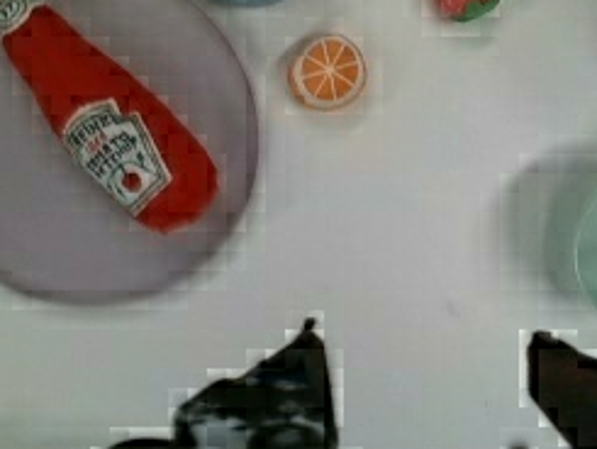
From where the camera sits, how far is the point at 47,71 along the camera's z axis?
0.51 meters

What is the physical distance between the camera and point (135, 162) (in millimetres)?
504

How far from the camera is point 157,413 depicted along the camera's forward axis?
56.1 cm

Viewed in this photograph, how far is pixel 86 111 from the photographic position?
0.50 meters

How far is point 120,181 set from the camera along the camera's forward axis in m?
0.51

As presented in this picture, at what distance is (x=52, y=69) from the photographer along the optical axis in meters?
0.51

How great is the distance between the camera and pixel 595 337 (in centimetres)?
56.9

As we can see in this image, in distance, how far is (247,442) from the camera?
0.11 meters
